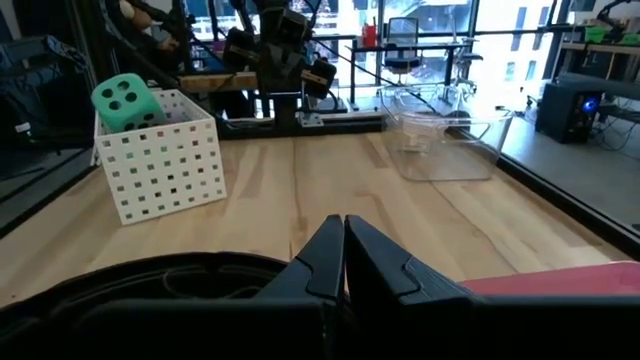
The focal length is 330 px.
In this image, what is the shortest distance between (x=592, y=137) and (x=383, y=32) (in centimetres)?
285.3

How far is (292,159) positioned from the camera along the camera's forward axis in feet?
2.047

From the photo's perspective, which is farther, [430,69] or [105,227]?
[430,69]

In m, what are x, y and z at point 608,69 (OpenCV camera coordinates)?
(2.837, -1.071, 3.129)

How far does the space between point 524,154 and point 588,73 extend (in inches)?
53.27

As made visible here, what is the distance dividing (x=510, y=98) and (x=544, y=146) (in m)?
1.452

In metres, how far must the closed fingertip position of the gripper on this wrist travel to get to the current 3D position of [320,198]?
0.370

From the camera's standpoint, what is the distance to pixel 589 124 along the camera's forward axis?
3.065 meters

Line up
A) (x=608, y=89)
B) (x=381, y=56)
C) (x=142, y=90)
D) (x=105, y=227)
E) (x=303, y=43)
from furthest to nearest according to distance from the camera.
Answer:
1. (x=381, y=56)
2. (x=608, y=89)
3. (x=303, y=43)
4. (x=142, y=90)
5. (x=105, y=227)

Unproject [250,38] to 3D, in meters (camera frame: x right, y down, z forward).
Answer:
(-0.108, -0.229, 0.525)

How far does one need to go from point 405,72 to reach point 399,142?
4.668 meters

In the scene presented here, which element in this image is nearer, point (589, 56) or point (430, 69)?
point (589, 56)

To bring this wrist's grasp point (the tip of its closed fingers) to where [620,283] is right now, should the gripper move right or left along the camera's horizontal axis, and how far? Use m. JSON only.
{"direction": "right", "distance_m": 0.205}

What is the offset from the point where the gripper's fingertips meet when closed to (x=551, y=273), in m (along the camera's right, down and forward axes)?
(0.154, 0.048, 0.117)

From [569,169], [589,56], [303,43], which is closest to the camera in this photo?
[303,43]

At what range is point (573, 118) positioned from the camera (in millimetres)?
3046

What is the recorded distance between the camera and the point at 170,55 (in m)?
1.754

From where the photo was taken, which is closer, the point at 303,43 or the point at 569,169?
the point at 303,43

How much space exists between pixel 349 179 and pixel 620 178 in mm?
2902

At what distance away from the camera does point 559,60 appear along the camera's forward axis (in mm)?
3620

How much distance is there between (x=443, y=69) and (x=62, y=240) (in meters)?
5.148

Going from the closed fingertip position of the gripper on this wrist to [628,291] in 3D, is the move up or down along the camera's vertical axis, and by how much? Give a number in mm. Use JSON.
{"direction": "down", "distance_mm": 61}

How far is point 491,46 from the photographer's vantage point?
4.457 meters

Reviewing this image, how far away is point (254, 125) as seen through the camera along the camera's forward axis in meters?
0.775

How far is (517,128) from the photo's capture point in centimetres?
358.1

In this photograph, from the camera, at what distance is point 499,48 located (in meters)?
4.406

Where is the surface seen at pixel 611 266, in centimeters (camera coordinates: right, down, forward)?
(21.2, 6.3, 23.2)
